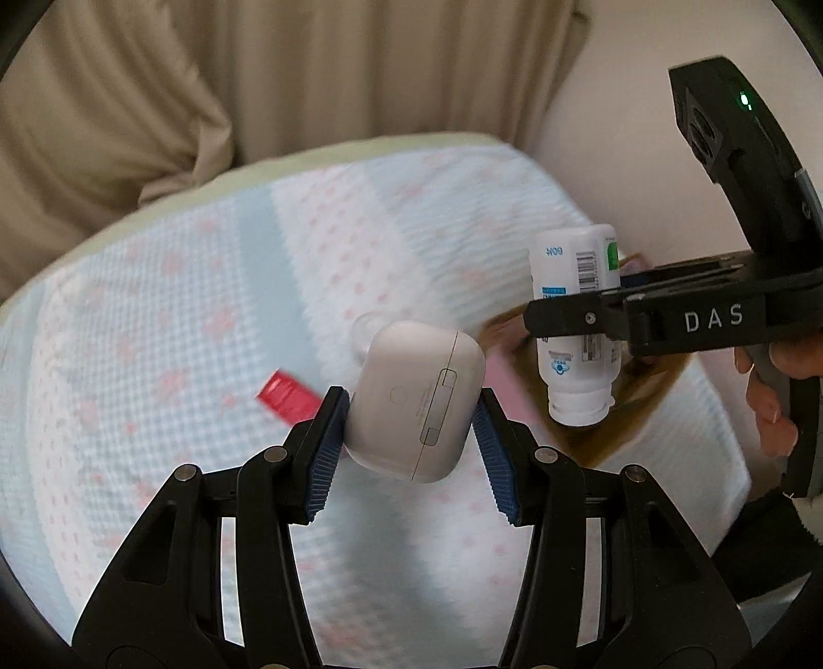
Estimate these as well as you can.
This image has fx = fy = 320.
Which direction, right or left, gets the red box at column 288, row 398 over to the white earbud case at column 416, row 398? -> Right
Is the white earbud case at column 416, row 398 more than 2 cm in width? -> Yes
Answer farther or closer: relative to the camera, which way must the red box at column 288, row 398 move to reach the white earbud case at column 416, row 398? -> Closer
